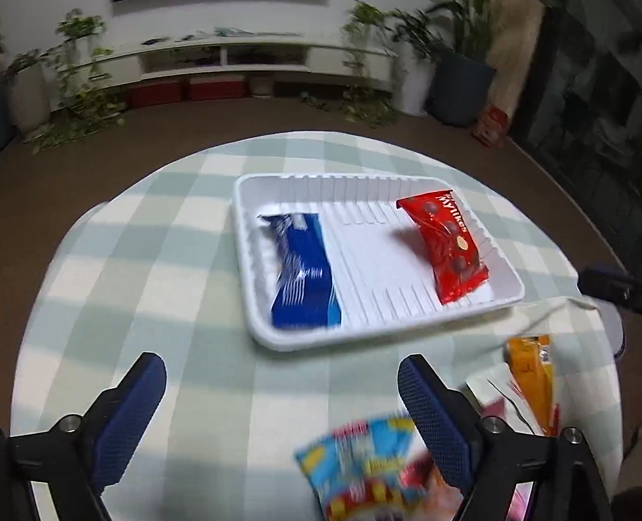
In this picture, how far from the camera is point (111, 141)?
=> 128.3 centimeters
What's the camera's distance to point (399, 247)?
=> 32.7 centimeters
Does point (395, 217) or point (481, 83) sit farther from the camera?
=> point (481, 83)
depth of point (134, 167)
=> 115.3 centimeters
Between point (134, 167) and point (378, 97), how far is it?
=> 157.4 centimeters
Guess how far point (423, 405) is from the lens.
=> 8.6 centimeters
